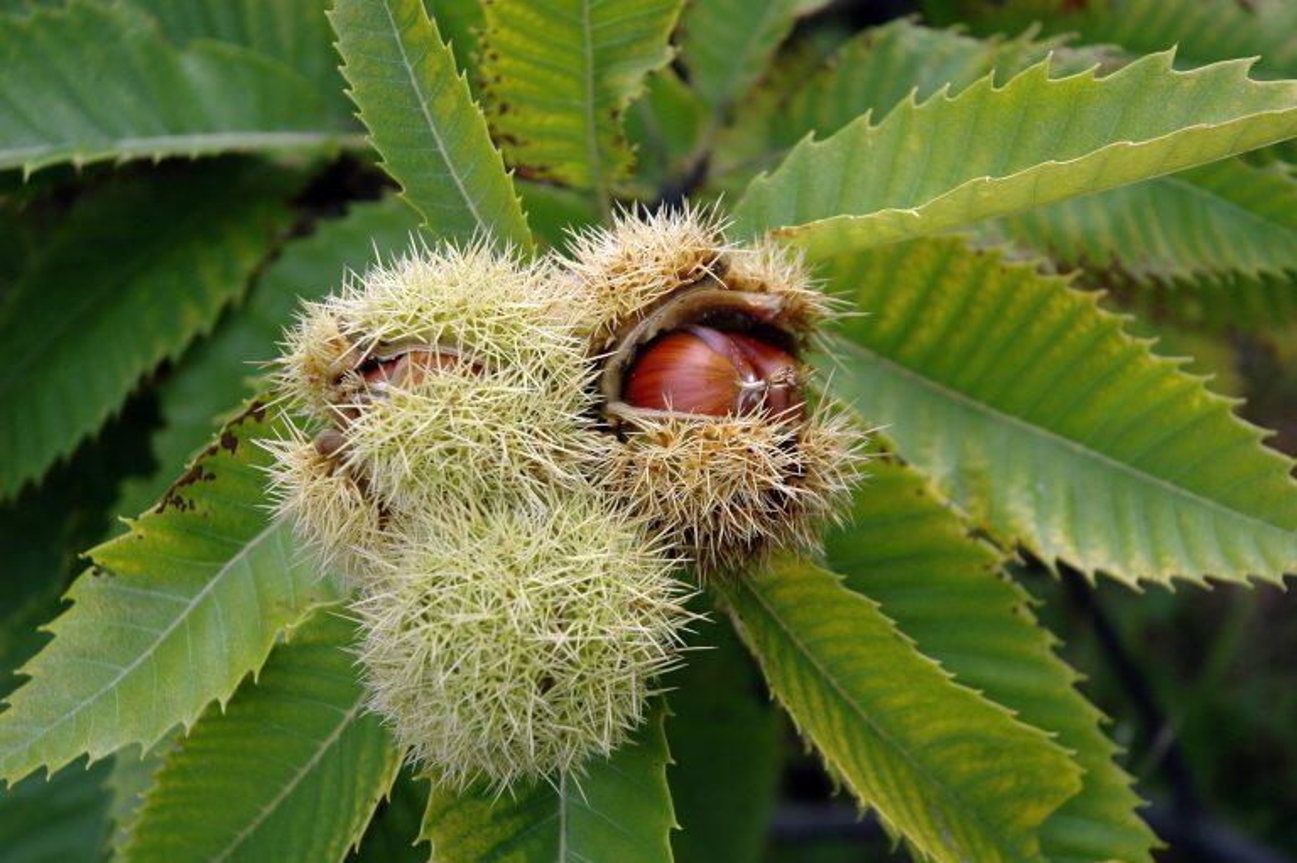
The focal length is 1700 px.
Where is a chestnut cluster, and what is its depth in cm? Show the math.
Location: (551, 475)
Endpoints: (363, 657), (784, 252)
Span in pixels = √((784 − 363)² + (657 − 252)²) = 584 px
True span ≈ 10.3 cm
Distance from the camera = focal length × true span ÷ span in pixels = 1700 × 10.3 ÷ 584 = 30.0 cm
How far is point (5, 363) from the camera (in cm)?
42.1
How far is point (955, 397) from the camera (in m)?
0.38
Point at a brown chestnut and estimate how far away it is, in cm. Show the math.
Location: (715, 375)
Endpoints: (629, 370), (797, 379)
Span in pixels = √((797 − 629)² + (379 − 370)²) = 168 px
True span ≈ 3.1 cm
Distance from the camera = focal length × true span ÷ span in pixels = 1700 × 3.1 ÷ 168 = 31.4 cm
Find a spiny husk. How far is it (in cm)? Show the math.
Location: (711, 455)
Endpoints: (651, 215), (765, 553)
Span in pixels = √((765 − 651)² + (553 − 215)²) = 357 px
True span ≈ 6.5 cm
Distance from the camera = focal length × true span ÷ span in pixels = 1700 × 6.5 ÷ 357 = 31.0 cm
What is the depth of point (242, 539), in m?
0.34
